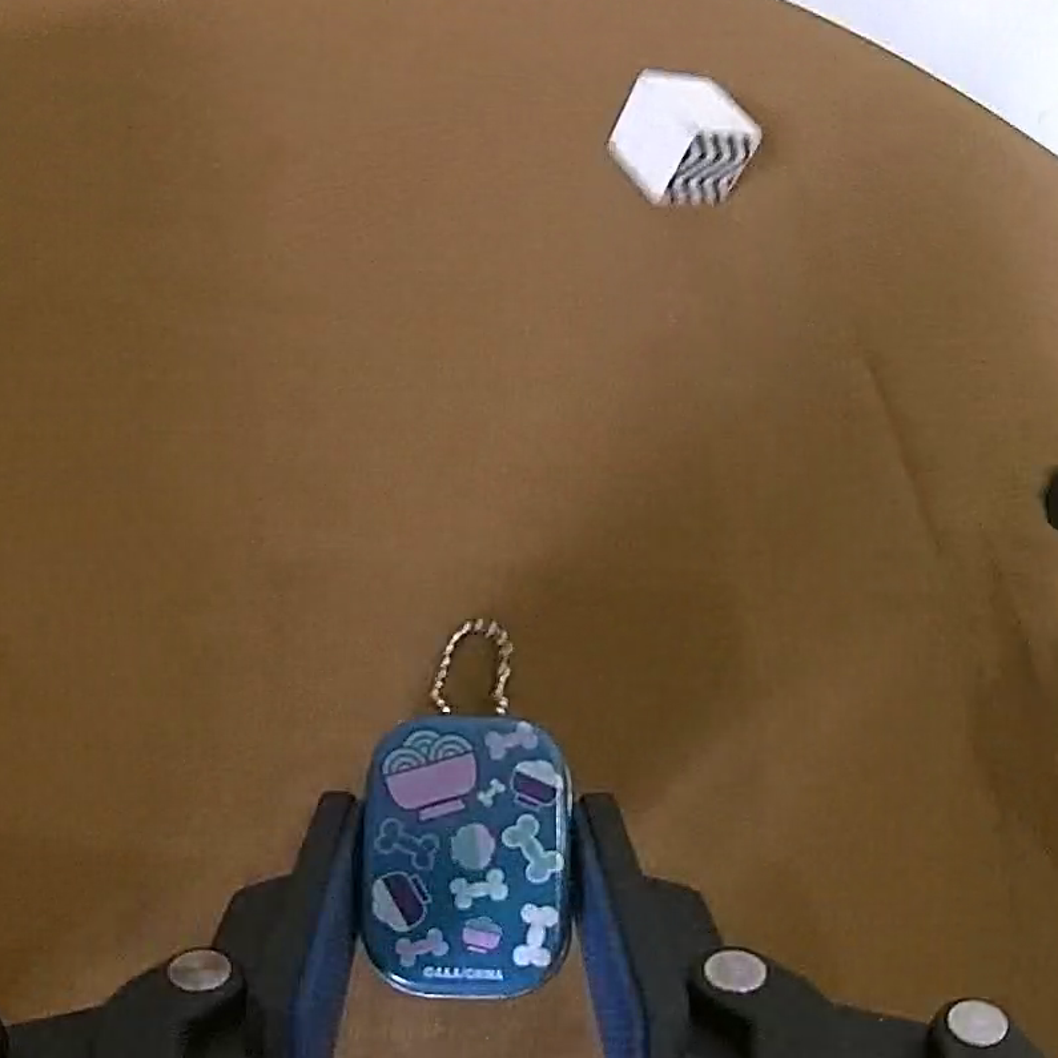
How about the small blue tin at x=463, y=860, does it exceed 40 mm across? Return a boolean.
false
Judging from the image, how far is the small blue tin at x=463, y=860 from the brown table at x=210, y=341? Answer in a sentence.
I get 134 mm.
